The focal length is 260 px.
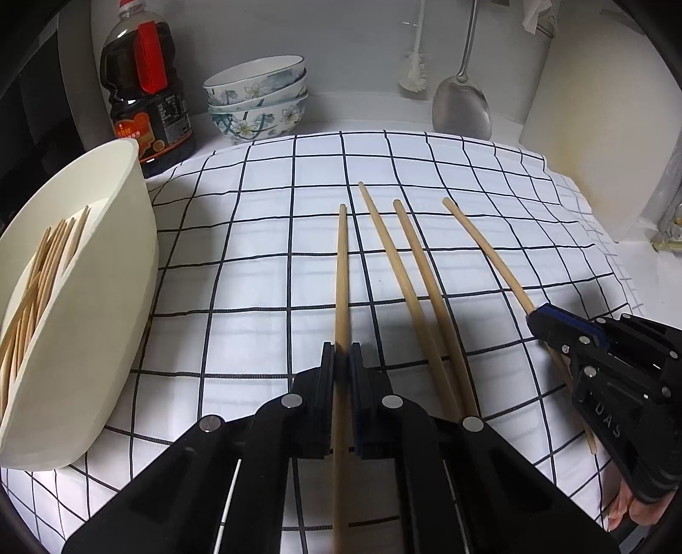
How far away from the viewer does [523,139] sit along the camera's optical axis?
35.1cm

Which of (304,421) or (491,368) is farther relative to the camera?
(491,368)

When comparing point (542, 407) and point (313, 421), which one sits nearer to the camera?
point (313, 421)

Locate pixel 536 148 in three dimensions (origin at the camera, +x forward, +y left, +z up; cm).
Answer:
(32.8, -35.4, 24.8)

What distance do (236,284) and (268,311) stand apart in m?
0.030

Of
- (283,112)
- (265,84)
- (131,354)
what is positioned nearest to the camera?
(131,354)

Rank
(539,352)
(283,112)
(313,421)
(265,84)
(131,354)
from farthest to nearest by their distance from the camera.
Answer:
(283,112) → (265,84) → (539,352) → (131,354) → (313,421)

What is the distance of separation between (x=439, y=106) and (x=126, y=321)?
0.366m

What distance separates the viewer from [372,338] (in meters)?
0.137

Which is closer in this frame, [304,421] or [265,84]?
[304,421]

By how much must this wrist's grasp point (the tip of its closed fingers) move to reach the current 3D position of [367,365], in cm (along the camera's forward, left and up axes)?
(-0.2, -1.3, -0.6)

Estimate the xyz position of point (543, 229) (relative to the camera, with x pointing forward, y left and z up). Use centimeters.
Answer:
(20.0, -20.2, 5.5)

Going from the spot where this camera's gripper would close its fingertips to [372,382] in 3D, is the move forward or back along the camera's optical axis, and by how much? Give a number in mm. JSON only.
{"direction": "back", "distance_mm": 45}

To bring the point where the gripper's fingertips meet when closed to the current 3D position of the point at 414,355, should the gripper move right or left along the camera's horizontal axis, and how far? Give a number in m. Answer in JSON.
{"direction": "right", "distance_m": 0.039}

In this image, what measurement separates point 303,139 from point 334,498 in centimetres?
28.4

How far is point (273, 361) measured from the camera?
12.7 cm

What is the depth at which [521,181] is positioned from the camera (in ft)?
0.797

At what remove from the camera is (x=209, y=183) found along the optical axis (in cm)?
20.8

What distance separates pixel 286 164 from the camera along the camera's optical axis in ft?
0.720

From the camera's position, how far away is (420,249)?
17.1 centimetres

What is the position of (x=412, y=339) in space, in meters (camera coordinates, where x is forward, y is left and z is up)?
(0.137, -0.039, -0.030)

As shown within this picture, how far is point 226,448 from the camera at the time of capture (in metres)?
0.057

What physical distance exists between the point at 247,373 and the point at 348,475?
0.070 meters

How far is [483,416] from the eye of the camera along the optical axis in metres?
0.110

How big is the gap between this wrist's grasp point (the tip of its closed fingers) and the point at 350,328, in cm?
1.5

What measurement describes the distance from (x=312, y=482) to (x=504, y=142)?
1.715 feet

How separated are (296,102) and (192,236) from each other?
17.5 cm
